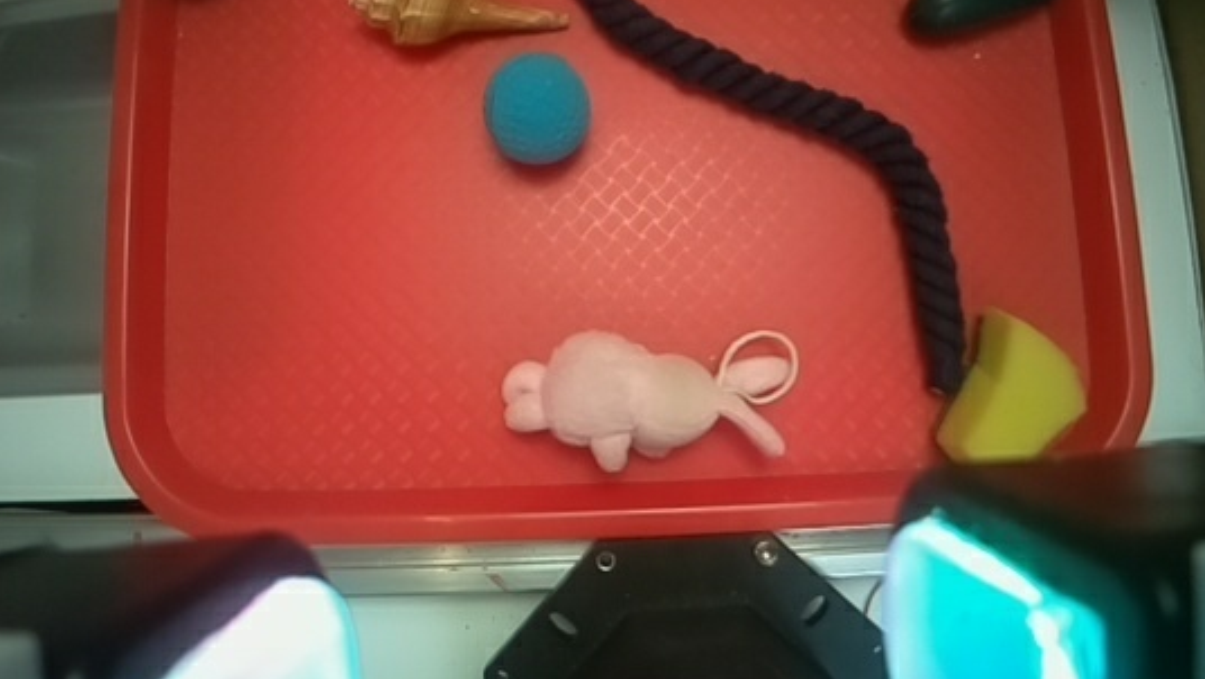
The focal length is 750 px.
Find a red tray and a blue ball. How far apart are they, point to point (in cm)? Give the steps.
Red tray: pixel (284, 351), depth ≈ 29.1 cm
Blue ball: pixel (536, 109), depth ≈ 27.6 cm
Offset across the image ≈ 13.7 cm
Depth offset = 29.1 - 27.6 = 1.5 cm
Total distance = sqrt(offset across the image^2 + depth offset^2) = sqrt(13.7^2 + 1.5^2) = 13.8 cm
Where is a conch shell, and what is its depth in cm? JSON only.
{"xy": [452, 7], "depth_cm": 28.5}
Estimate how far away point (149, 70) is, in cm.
29.0
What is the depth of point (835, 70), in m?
0.304
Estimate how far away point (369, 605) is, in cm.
28.3
